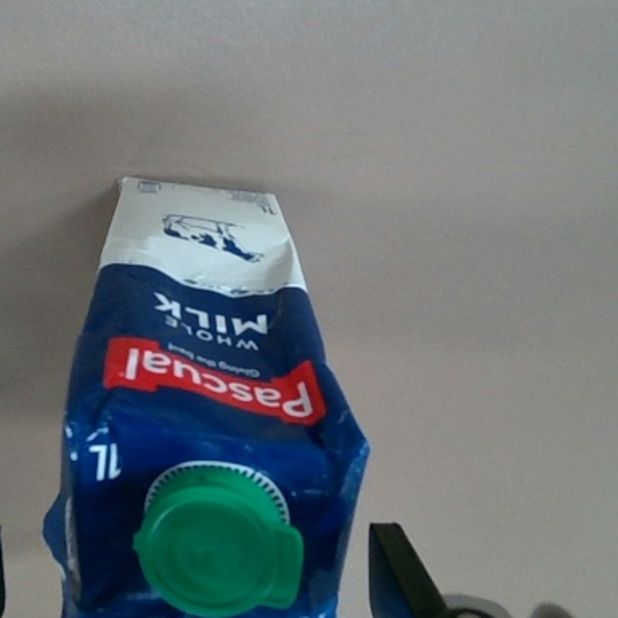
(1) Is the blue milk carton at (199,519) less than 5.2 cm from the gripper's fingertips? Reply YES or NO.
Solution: YES
